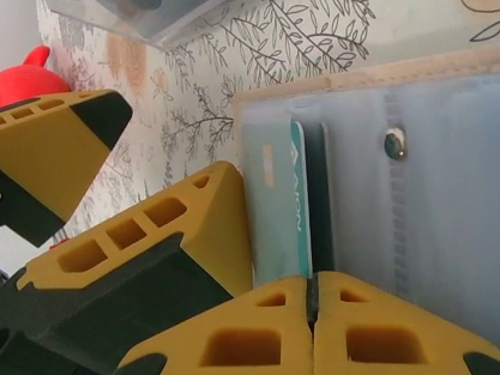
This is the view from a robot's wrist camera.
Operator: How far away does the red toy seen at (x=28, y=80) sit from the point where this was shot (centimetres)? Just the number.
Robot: 39.4
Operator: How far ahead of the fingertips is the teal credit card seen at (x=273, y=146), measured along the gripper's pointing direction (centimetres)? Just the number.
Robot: 3.9
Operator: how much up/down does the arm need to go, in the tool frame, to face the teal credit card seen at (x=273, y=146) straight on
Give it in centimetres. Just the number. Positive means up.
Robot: 1.3
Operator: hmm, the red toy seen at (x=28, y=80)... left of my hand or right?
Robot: left
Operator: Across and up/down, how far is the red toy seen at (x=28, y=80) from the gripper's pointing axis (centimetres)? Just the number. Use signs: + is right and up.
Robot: [-23.8, -6.7]
